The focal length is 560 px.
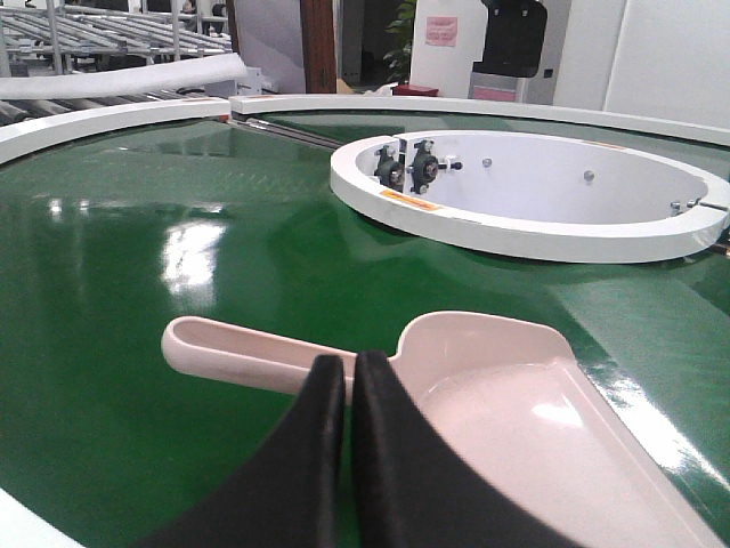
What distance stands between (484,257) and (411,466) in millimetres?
570

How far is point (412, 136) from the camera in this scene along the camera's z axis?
1.088 metres

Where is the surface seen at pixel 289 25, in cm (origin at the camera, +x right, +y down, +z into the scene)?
(-21.1, -77.7, 197.7)

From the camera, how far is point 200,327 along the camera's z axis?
11.22 inches

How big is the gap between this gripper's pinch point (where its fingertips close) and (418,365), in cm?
25.8

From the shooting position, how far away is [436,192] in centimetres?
114.4

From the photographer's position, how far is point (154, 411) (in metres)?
0.363

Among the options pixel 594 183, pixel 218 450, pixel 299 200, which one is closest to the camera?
pixel 218 450

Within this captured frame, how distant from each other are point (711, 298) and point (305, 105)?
116.7cm

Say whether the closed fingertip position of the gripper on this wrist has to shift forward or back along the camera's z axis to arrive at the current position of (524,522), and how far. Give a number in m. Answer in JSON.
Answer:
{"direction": "back", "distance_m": 0.057}

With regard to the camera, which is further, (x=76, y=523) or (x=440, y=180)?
(x=440, y=180)

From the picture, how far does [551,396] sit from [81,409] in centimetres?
31.2

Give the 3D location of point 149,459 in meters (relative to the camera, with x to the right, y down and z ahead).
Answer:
(-0.114, 0.120, 0.324)

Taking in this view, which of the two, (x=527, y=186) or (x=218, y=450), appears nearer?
(x=218, y=450)

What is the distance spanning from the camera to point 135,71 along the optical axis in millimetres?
1719

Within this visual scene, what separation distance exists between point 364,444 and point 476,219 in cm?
55.3

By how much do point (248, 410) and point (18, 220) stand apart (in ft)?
1.475

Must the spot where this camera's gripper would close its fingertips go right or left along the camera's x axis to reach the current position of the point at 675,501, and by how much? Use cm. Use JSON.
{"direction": "right", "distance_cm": 17.9}

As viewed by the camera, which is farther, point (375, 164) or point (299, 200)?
point (375, 164)

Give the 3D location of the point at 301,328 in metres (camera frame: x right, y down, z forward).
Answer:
(-0.040, 0.066, 0.469)

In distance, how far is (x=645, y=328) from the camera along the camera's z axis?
0.500 m

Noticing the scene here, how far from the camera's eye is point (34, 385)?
1.247ft

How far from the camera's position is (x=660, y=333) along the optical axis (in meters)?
0.493

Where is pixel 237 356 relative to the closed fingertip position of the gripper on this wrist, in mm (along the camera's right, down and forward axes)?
(-54, 22, 153)

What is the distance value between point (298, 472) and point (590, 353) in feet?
1.423

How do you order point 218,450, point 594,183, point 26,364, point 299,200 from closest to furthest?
1. point 218,450
2. point 26,364
3. point 299,200
4. point 594,183

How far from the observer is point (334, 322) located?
1.576 feet
